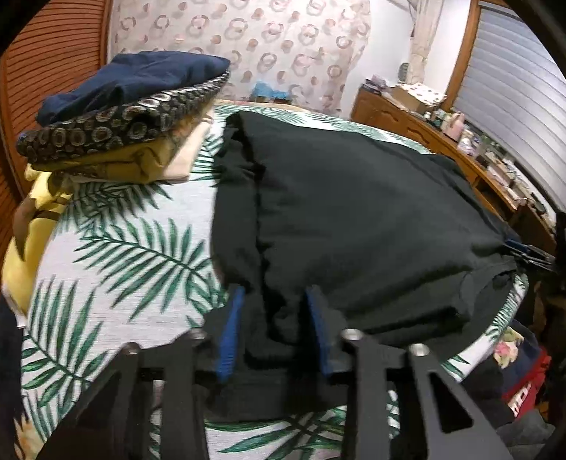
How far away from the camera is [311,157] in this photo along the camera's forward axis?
0.22 metres

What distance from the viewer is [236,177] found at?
7.50 inches

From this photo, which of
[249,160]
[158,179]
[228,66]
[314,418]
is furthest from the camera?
[228,66]

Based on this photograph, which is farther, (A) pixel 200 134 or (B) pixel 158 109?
(A) pixel 200 134

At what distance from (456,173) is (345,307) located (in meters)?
0.45

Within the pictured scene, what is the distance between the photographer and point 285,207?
17.3 centimetres

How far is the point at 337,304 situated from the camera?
0.417 ft

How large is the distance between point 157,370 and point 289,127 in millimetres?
295

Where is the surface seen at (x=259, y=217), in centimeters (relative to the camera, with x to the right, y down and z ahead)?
(-1.7, -0.9, 16.5)

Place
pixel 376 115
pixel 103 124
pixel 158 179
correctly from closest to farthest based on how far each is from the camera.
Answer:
pixel 103 124 → pixel 158 179 → pixel 376 115

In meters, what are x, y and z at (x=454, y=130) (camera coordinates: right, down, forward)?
(1.306, -0.758, 1.236)

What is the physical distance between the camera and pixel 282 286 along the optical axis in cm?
12.7

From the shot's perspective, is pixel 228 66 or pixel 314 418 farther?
pixel 228 66

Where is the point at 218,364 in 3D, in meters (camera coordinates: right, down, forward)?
(-0.021, 0.044, 0.064)

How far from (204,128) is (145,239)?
0.564ft

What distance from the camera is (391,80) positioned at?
183.1 cm

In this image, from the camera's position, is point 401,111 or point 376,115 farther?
point 376,115

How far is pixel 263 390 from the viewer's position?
3.59 inches

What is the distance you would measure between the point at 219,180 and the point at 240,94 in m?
1.99

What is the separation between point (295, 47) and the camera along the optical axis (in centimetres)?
151.9

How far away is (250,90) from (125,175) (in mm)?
2012

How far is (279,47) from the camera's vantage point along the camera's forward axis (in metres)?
1.51
